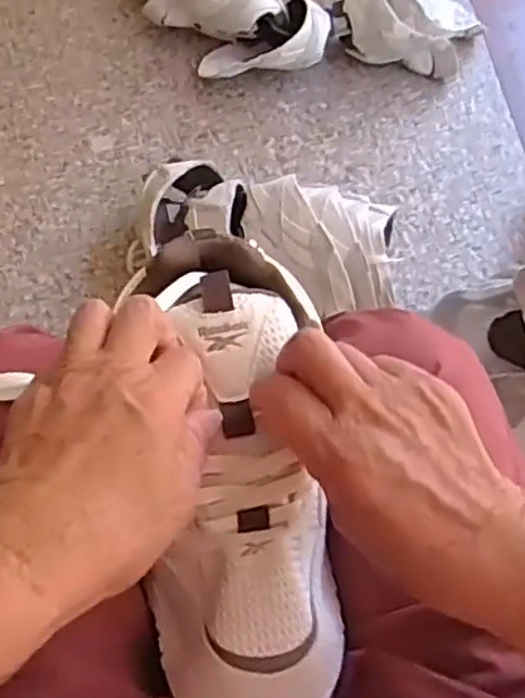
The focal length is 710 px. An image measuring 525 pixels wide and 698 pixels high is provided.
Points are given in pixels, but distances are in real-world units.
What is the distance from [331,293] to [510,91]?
61.2 cm

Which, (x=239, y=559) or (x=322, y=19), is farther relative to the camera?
(x=322, y=19)

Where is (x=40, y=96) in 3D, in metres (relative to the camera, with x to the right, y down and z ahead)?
(-0.335, -0.381, 1.002)

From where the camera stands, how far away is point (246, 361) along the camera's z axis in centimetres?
35.5

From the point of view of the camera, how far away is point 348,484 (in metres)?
0.29

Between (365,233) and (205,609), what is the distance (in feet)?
1.72

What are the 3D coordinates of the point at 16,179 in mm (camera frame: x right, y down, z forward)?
(-343, -236, 938)

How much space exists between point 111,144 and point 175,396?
0.77 metres

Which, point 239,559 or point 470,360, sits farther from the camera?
point 470,360

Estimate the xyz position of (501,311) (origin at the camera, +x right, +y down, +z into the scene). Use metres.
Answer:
(0.283, -0.049, 0.874)

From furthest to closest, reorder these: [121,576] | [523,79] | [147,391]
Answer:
[523,79], [147,391], [121,576]

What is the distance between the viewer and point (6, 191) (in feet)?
3.04

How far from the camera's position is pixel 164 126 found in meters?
1.01

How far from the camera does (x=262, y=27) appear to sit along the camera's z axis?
104.6cm

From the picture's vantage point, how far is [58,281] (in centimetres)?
88.3

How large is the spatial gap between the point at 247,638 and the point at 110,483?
119 millimetres

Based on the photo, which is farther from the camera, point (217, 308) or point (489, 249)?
point (489, 249)

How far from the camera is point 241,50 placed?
3.506 ft

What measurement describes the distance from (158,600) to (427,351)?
0.20 m

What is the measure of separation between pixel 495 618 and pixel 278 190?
59.4 cm

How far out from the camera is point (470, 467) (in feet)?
1.00

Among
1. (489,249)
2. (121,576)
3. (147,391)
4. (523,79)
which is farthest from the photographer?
(523,79)

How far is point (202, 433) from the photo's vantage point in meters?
0.33
